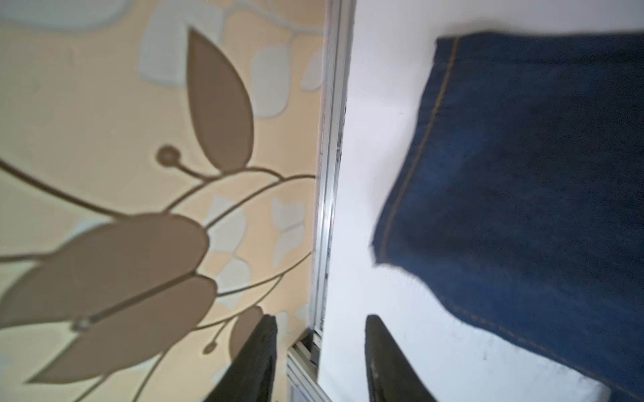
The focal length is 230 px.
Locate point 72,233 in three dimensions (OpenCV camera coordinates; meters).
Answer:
(-0.174, 0.022, 0.157)

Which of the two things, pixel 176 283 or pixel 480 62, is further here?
pixel 176 283

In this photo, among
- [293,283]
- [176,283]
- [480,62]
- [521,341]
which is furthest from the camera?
[293,283]

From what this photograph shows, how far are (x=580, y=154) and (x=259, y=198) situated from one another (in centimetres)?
25.5

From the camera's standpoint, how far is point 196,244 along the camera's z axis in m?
0.23

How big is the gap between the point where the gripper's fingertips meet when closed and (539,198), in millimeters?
140

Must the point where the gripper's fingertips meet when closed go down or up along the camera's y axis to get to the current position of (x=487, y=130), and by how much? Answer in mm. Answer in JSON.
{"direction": "up", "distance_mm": 90}

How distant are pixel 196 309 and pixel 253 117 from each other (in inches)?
8.17

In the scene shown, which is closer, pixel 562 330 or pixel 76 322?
pixel 562 330

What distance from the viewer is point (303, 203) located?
0.33 m

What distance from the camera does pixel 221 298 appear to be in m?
0.27

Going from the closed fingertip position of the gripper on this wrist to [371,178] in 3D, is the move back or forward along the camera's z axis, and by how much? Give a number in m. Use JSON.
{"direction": "forward", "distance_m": 0.111}

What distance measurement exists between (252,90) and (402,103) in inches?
5.46

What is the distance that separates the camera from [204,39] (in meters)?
0.17

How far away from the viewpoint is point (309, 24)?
9.30 inches

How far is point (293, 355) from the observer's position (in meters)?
0.42

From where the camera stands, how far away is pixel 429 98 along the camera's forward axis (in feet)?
0.51

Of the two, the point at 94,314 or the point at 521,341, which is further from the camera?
the point at 94,314

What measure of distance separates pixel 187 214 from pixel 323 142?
0.565ft

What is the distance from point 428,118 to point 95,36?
21.6 cm

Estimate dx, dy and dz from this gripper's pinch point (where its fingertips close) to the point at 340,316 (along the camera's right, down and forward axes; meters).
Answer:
(0.025, 0.090, 0.197)

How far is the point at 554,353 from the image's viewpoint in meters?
0.14

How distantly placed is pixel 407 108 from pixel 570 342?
0.17 metres

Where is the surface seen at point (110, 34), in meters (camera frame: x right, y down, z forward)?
(-0.130, -0.096, 0.139)

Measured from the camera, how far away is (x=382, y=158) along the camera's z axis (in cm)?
19.3

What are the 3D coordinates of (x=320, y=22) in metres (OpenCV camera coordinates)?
(-0.001, -0.180, 0.244)

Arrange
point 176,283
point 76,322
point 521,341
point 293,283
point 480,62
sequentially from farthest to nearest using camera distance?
point 293,283 > point 176,283 > point 76,322 > point 521,341 > point 480,62
